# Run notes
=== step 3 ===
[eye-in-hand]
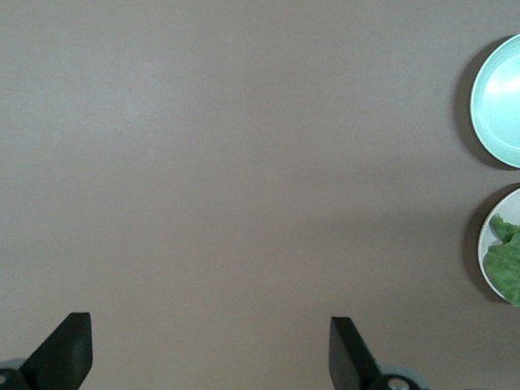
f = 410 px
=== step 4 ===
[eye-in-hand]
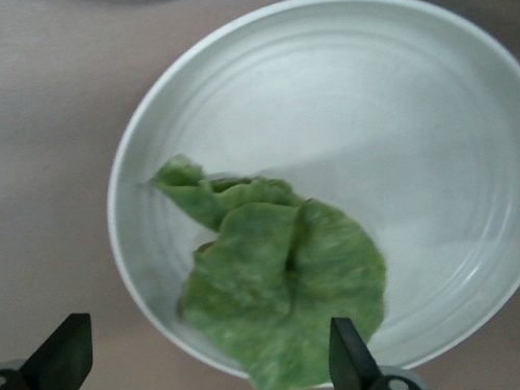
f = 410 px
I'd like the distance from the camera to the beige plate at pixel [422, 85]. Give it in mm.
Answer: 177 mm.
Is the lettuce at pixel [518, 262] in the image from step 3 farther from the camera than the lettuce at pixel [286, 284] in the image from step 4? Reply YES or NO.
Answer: YES.
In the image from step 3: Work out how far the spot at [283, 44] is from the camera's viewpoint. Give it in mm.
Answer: 587 mm.
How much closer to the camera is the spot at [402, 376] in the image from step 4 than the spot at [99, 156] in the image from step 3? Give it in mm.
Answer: 497 mm.
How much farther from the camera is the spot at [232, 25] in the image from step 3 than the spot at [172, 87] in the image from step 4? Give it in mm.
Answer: 419 mm.
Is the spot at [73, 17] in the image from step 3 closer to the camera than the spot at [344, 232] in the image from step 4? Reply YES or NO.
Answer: NO.
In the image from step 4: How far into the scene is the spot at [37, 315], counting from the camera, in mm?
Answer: 235 mm.
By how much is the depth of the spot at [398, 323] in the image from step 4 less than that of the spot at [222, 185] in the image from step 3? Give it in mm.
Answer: 390 mm.
